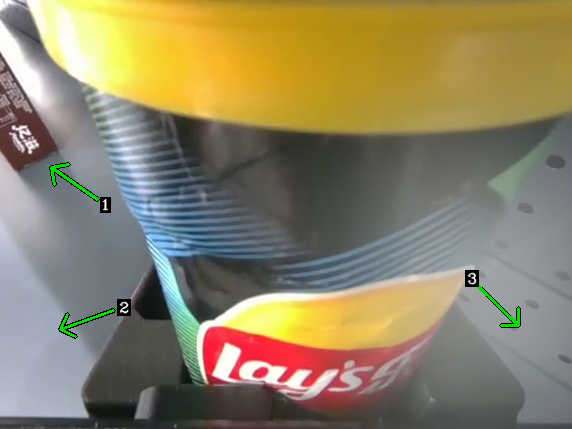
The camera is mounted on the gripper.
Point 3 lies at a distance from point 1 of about 14.9 inches.
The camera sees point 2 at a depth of 9.5 inches.
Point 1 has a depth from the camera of 13.7 inches.
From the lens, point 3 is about 8.2 inches away.
